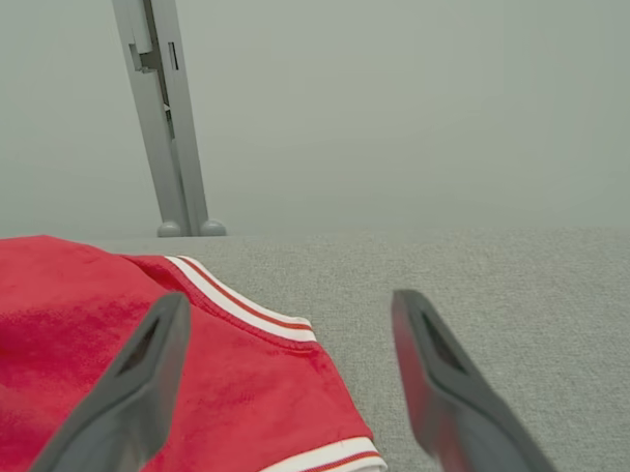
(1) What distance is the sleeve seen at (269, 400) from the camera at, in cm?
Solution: 25.9 centimeters
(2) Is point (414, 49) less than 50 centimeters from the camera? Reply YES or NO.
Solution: NO
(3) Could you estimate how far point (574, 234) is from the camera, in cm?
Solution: 45.6 centimeters
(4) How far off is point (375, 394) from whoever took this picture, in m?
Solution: 0.278 meters
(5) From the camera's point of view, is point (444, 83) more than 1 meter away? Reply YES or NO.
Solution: NO
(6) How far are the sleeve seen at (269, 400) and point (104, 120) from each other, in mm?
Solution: 591 millimeters
